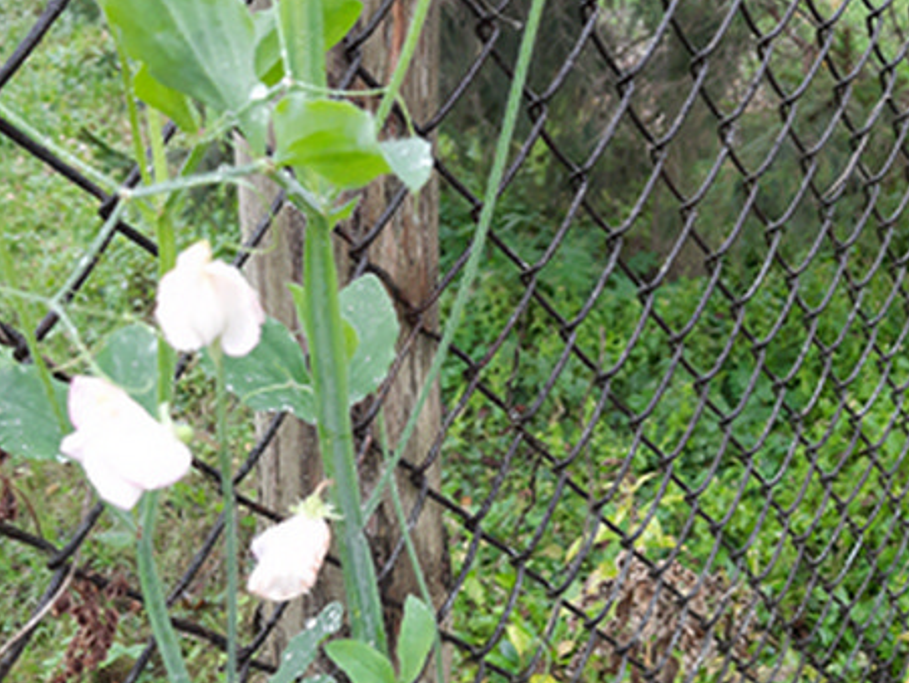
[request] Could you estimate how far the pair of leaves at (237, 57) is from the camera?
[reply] 35.4 centimeters
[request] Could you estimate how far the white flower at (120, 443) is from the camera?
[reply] 33.2 centimeters
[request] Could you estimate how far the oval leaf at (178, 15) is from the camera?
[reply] 34.9 centimeters
